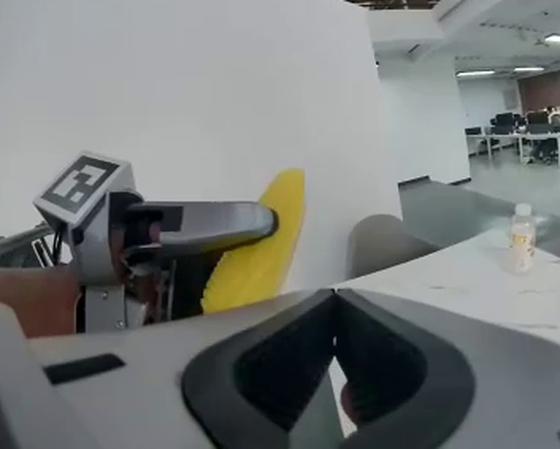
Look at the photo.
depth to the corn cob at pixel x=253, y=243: 188 mm
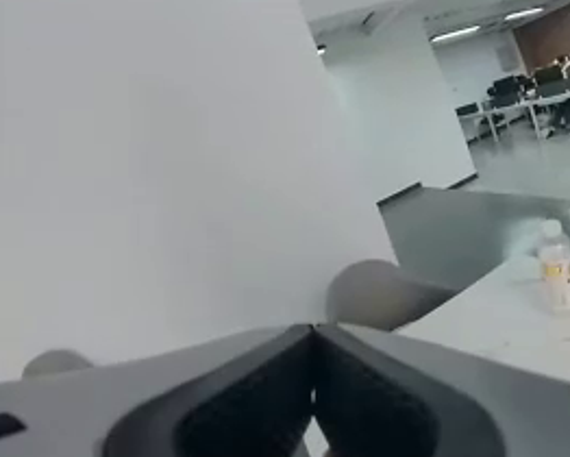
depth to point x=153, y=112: 1304 mm
